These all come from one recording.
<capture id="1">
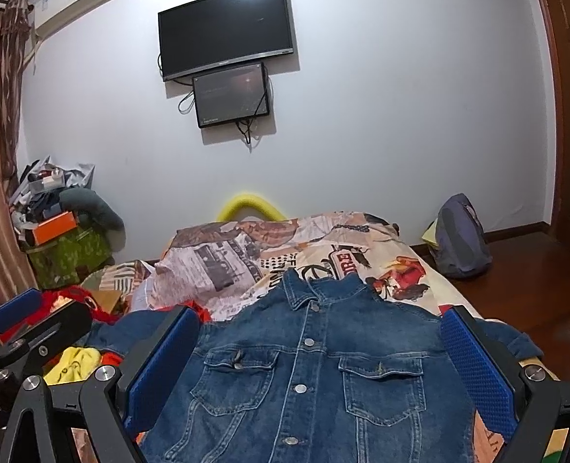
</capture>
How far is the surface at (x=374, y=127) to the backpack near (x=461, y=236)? The estimated distance from the backpack near (x=461, y=236) to the surface at (x=374, y=127) is 0.8 metres.
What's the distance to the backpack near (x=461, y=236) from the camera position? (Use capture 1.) Looking through the camera, the backpack near (x=461, y=236) is about 1.4 metres away.
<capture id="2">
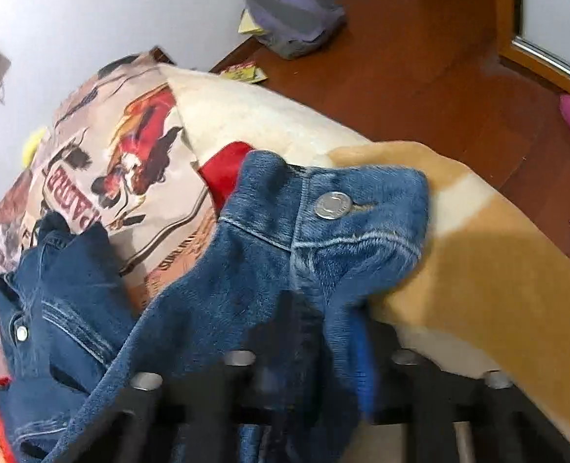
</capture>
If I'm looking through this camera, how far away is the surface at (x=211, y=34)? The camera is separated from the surface at (x=211, y=34) by 1.1 metres.
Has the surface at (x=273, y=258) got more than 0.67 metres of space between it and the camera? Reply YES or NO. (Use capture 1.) YES
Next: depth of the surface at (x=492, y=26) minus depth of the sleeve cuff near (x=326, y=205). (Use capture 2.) Measured from the camera, the surface at (x=492, y=26) sits behind the sleeve cuff near (x=326, y=205) by 0.6 metres.
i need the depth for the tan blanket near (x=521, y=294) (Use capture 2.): The image puts the tan blanket near (x=521, y=294) at a depth of 0.1 metres.
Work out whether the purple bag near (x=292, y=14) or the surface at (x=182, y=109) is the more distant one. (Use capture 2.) Comparing how far the purple bag near (x=292, y=14) and the surface at (x=182, y=109) are from the camera, the farther is the purple bag near (x=292, y=14).
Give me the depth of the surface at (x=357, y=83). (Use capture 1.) The surface at (x=357, y=83) is at a depth of 1.4 metres.
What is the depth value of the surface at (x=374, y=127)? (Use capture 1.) Relative to the camera, the surface at (x=374, y=127) sits at a depth of 1.5 metres.
